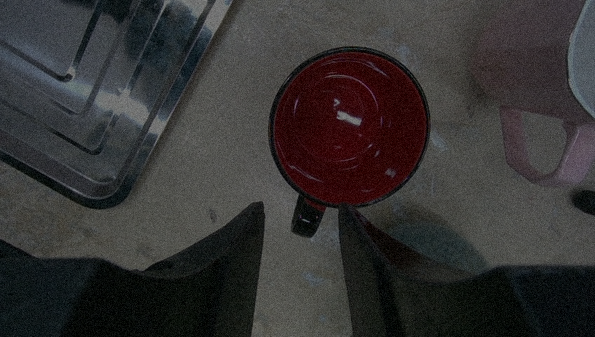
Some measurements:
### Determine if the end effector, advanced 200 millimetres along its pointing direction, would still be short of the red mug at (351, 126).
No

